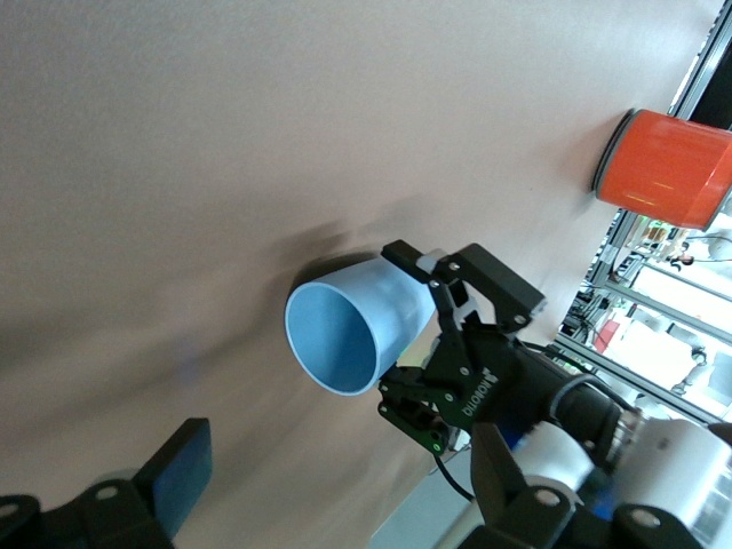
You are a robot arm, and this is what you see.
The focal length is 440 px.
Operator: If I want the fingers aimed exactly at the cup @ 374,294, how do I shift them without going forward?
Robot: Right 0.013 m / up 0.042 m.
Operator: Distance from the jaw tips to the cup @ 374,294 along the approach axis?
Robot: 0.120 m.
